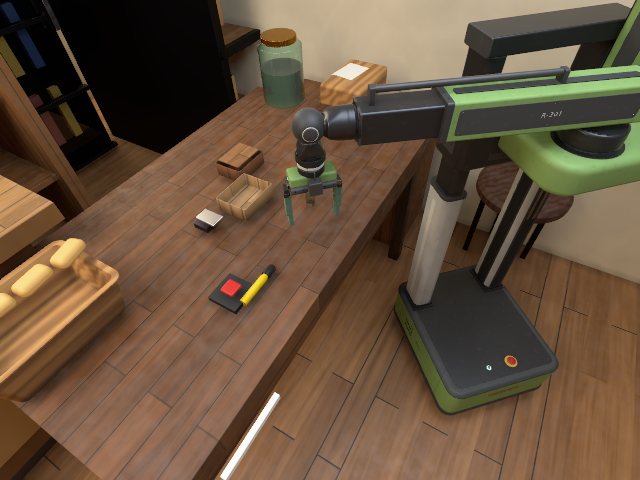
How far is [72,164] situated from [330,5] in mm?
2278

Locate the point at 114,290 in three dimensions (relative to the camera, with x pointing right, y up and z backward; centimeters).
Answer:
(-54.6, -13.4, -101.9)

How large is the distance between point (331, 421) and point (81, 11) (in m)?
2.78

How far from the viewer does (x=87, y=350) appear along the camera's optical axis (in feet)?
3.34

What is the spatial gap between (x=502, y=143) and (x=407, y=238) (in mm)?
1342

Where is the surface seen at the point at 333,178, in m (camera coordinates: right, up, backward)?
(0.031, 0.143, -0.893)

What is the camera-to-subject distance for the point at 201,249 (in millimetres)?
1247

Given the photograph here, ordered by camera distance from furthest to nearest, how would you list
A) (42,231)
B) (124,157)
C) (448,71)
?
1. (124,157)
2. (448,71)
3. (42,231)

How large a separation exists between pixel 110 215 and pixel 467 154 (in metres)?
1.21

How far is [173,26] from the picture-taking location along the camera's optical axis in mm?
2077

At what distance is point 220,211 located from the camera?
53.78 inches

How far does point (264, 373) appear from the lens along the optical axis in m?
0.96

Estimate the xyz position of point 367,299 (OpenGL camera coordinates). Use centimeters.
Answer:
(25.6, -32.1, -206.6)

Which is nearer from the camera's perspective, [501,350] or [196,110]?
[501,350]

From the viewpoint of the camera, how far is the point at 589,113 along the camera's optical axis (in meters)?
0.82

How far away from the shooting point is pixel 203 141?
5.473 ft

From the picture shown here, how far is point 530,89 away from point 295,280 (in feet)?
2.49

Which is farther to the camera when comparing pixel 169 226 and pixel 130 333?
pixel 169 226

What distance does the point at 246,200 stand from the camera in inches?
54.87

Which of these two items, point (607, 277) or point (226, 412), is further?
point (607, 277)

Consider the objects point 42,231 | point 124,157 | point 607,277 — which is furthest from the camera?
point 124,157

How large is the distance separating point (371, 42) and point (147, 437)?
6.322ft

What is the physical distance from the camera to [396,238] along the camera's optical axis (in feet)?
6.92
